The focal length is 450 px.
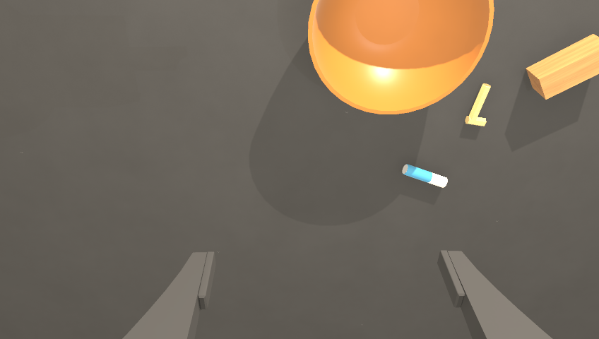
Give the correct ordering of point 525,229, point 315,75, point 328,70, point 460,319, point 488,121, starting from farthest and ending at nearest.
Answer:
point 460,319 > point 525,229 > point 488,121 > point 315,75 > point 328,70

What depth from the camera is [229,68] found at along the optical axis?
37.3 cm

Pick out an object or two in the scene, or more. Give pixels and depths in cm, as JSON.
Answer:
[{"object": "bowl", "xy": [397, 49], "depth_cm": 36.3}, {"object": "hex key", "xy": [477, 107], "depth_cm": 39.2}, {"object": "block", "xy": [566, 68], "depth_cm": 35.6}, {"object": "battery", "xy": [424, 176], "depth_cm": 42.7}]

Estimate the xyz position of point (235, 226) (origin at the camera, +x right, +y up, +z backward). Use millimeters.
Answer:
(-66, -59, -469)

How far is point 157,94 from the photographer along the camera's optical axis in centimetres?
38.4

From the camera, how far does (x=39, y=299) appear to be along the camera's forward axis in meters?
0.523

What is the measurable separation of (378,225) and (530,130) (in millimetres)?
171

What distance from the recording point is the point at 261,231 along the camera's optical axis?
0.474 metres

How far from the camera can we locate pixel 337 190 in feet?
1.465

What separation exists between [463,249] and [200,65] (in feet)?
1.109

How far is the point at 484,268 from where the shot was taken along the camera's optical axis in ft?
1.686

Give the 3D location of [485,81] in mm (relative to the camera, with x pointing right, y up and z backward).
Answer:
(159, 75, -386)

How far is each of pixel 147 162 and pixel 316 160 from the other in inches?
6.24

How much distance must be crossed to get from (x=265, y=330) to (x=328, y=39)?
37.9cm

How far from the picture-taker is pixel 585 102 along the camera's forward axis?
0.400 meters

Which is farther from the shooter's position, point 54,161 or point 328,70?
point 54,161

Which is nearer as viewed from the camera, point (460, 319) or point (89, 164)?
point (89, 164)

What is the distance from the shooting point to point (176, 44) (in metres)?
0.361
